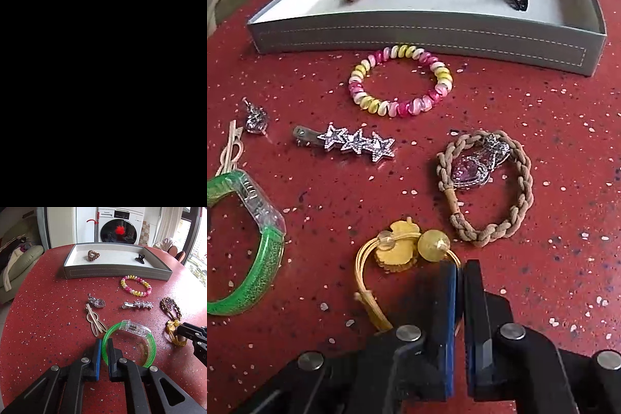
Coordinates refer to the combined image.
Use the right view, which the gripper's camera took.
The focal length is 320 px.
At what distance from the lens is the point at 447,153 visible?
0.504ft

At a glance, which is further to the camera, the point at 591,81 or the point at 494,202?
the point at 591,81

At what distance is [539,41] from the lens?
17.1cm

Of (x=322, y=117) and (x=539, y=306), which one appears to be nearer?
(x=539, y=306)

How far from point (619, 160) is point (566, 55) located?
81 millimetres

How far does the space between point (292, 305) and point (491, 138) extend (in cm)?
12.3

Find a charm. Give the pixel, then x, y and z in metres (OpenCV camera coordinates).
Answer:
(470, 171), at (0.026, -0.016, 0.146)

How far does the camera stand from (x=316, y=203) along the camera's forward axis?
0.520 ft

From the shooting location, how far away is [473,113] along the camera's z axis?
0.175m

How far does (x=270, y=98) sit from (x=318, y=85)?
0.131 feet

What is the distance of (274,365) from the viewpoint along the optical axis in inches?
4.74

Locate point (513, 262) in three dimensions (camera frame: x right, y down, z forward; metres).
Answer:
(0.042, 0.024, 0.130)

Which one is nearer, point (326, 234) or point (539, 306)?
point (539, 306)

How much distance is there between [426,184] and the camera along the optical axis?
0.155 meters

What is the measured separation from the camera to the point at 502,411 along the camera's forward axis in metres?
0.101

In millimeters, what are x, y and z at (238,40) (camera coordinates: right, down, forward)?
(-212, -186, 288)

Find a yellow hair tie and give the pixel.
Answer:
[382,246]

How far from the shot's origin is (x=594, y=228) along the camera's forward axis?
13.1 centimetres
